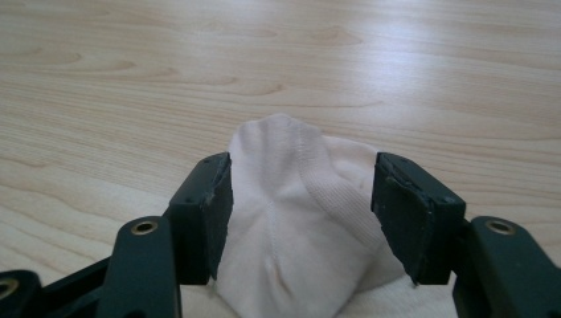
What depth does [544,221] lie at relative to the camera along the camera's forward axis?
0.425 feet

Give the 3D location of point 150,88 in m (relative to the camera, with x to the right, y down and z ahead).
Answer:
(-0.091, -0.050, 0.201)

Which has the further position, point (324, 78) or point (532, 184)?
point (324, 78)

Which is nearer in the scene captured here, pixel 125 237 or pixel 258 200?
pixel 125 237

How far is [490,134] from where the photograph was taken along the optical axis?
15.8 centimetres

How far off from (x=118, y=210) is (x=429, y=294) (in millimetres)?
152

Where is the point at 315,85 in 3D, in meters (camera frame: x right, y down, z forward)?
(0.024, -0.049, 0.190)

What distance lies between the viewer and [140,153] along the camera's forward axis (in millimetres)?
169

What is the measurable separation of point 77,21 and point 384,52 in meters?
0.267

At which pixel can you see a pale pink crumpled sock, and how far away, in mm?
(298,224), 129 mm

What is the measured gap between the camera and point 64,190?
158 millimetres

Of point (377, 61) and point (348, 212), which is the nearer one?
point (348, 212)

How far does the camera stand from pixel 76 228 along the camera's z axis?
145 mm

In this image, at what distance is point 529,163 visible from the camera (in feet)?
0.479

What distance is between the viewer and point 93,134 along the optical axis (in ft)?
0.590

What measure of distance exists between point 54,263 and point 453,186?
0.197 meters

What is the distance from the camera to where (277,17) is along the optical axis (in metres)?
0.239

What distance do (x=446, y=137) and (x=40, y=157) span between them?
238 mm
